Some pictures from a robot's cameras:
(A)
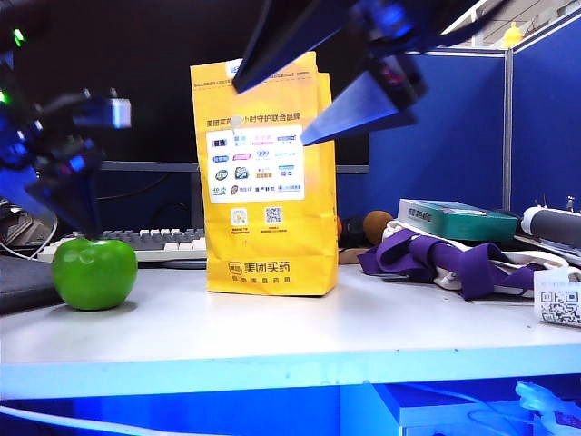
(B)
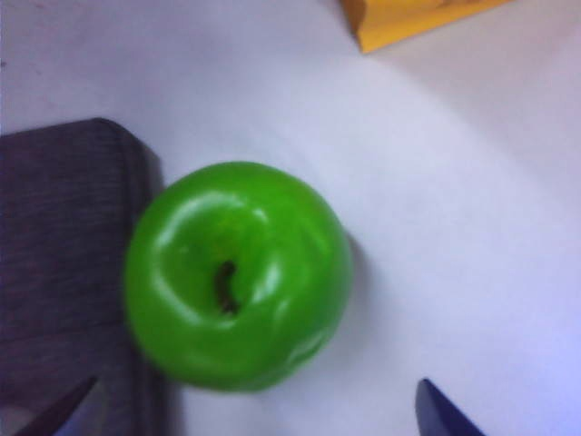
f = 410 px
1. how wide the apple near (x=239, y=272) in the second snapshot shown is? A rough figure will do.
73 mm
